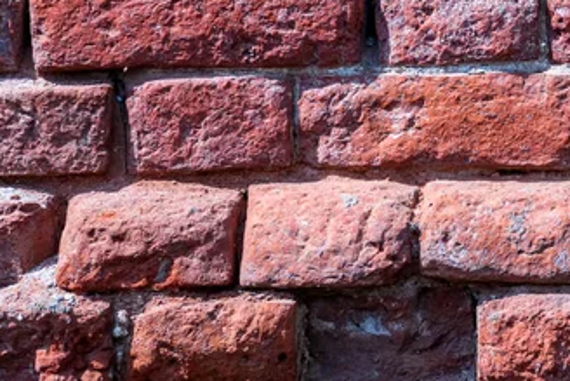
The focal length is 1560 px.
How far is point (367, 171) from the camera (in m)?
1.133
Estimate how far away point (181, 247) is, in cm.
110.8
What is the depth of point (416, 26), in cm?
112.2
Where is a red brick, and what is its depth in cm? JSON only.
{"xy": [197, 23], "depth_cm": 112.1}
